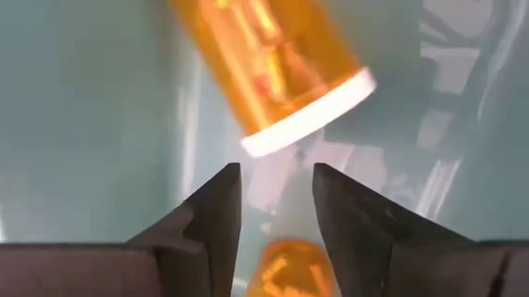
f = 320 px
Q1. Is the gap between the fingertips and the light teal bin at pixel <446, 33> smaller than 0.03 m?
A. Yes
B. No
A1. B.

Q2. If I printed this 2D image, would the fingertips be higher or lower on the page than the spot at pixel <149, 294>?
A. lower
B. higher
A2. B.

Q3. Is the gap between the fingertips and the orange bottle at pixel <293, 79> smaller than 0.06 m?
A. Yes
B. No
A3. A.

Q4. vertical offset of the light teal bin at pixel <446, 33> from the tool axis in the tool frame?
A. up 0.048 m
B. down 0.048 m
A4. A.

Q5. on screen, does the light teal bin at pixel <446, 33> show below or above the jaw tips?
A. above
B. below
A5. A.

